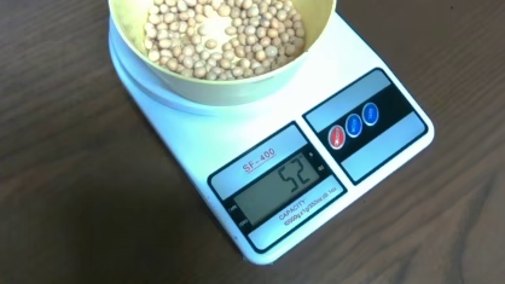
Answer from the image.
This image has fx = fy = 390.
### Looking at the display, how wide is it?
20mm.

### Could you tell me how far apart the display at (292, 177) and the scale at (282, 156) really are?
14mm.

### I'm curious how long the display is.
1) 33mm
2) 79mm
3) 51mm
3) 51mm

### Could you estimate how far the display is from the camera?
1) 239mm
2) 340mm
1) 239mm

